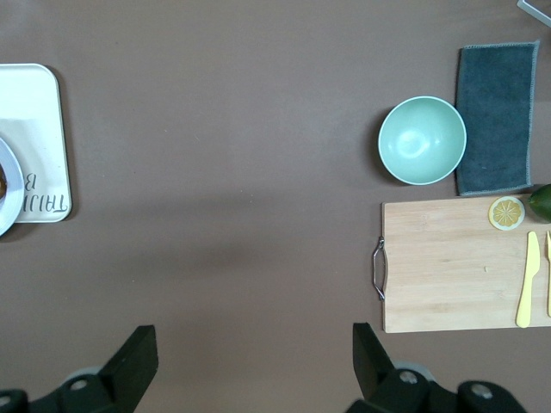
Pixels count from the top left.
**Question:** depth of the surface at (318, 67)
Give it in inches. Round it.
**Answer:** 21 inches.

**Question:** What's the distance to the surface at (302, 126) from the camera position? Give it in inches. Round it.
**Answer:** 22 inches.

**Question:** Depth estimate for the surface at (465, 146), please. Give it in inches. Round it.
**Answer:** 22 inches.

